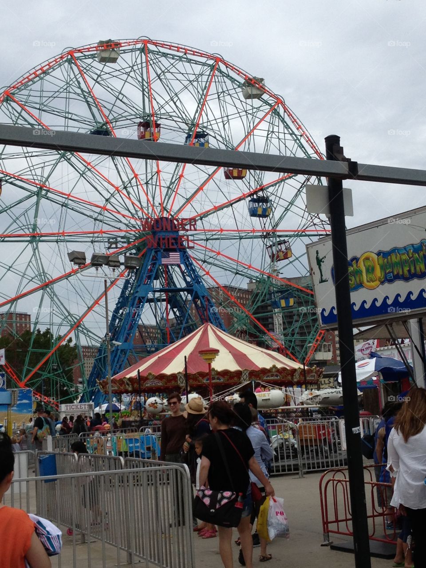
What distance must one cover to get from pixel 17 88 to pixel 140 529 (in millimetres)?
26264

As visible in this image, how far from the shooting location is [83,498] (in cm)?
673

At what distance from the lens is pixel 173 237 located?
32.1 m

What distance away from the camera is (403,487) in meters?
5.28

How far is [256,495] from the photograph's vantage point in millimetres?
6238

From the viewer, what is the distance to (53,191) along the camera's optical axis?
2925cm

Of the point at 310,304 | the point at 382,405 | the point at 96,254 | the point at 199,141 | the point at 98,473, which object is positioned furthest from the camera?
the point at 310,304

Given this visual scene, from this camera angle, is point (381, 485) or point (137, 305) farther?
point (137, 305)

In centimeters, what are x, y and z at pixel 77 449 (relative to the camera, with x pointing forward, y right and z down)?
(929, -173, 212)

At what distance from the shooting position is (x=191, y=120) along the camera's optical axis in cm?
3084

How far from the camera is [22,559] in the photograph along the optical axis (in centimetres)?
274

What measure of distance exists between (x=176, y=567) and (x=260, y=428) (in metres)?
2.07

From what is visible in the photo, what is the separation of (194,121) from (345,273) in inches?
1029

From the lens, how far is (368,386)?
1001 inches

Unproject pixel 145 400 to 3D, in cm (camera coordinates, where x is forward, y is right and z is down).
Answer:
(2705, -252, 434)

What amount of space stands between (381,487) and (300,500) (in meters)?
3.23

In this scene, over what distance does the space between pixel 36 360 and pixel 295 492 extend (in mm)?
44959

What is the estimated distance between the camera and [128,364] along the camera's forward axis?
115 feet

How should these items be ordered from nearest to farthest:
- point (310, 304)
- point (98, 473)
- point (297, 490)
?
1. point (98, 473)
2. point (297, 490)
3. point (310, 304)

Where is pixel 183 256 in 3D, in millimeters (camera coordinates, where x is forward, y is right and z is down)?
(32875, -1316, -1256)

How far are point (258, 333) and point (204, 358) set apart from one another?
1701cm

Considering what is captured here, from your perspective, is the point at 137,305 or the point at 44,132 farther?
the point at 137,305

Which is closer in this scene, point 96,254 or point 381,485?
point 381,485
